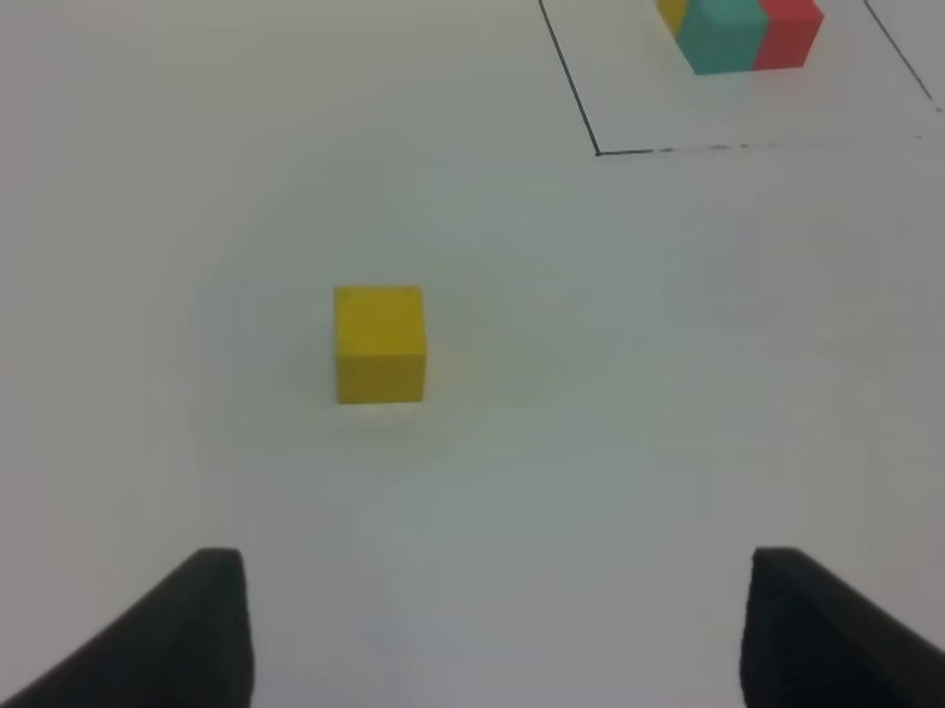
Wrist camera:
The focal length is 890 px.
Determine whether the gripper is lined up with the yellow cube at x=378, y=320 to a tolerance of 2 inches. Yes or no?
No.
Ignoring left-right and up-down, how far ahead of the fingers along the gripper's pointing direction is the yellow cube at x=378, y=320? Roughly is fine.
27 centimetres.
